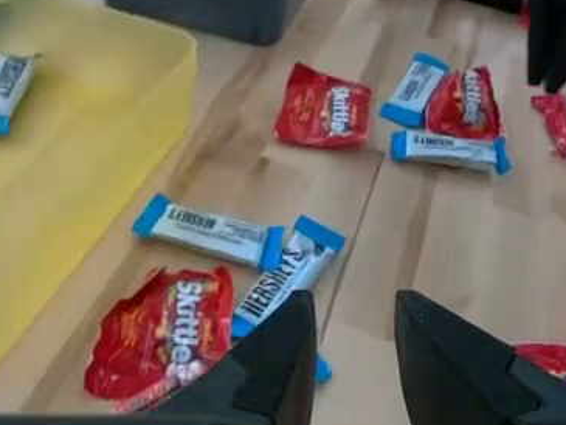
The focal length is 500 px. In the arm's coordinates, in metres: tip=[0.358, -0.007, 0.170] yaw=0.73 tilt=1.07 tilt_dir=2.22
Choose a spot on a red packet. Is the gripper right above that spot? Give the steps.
Red packet: at (171, 329)
Going straight down, the gripper lands: below the image
Gap right in the image ~ -0.067 m
Gap up in the image ~ 0.078 m
Image right, in the arm's axes = (cos(yaw), sin(yaw)) = (cos(0.73), sin(0.73)) = (0.745, 0.667)
Image up, in the arm's axes = (-sin(yaw), cos(yaw)) = (-0.667, 0.745)
Move = gap right * image right + gap up * image up = -0.067 * (0.745, 0.667) + 0.078 * (-0.667, 0.745) = (-0.102, 0.013) m
New position = tip + move = (0.358, -0.007) + (-0.102, 0.013) = (0.256, 0.006) m
Length of the move = sqrt((-0.102)**2 + 0.013**2) = 0.103 m
Lined up (within 0.02 m)? 0.103 >= 0.02, so no
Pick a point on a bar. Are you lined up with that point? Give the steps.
Bar: at (278, 284)
Going straight down, the gripper lands: below the image
Gap right in the image ~ -0.010 m
Gap up in the image ~ 0.111 m
Image right, in the arm's axes = (cos(yaw), sin(yaw)) = (cos(0.73), sin(0.73)) = (0.745, 0.667)
Image up, in the arm's axes = (-sin(yaw), cos(yaw)) = (-0.667, 0.745)
Move = gap right * image right + gap up * image up = -0.010 * (0.745, 0.667) + 0.111 * (-0.667, 0.745) = (-0.081, 0.076) m
New position = tip + move = (0.358, -0.007) + (-0.081, 0.076) = (0.277, 0.069) m
Length of the move = sqrt((-0.081)**2 + 0.076**2) = 0.111 m
Lined up (within 0.02 m)? 0.111 >= 0.02, so no
